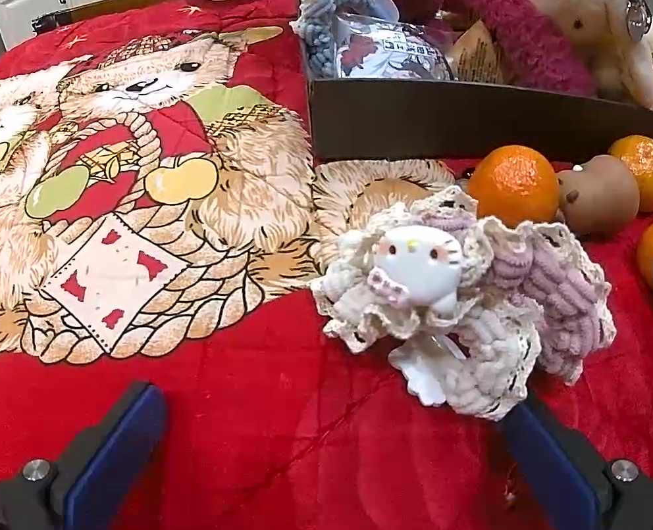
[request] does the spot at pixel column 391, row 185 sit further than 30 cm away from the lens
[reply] no
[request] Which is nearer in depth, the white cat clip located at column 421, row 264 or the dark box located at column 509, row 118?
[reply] the white cat clip
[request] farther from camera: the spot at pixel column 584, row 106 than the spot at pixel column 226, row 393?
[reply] yes
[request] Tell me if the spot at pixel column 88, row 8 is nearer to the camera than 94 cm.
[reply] yes
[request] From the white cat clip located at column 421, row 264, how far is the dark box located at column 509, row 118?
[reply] about 11.0 cm
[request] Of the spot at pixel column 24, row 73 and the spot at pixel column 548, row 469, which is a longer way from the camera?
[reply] the spot at pixel column 24, row 73
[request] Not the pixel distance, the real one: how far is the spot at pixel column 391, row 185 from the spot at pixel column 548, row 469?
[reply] about 12.3 cm
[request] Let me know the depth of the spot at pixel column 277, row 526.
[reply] about 8.9 cm
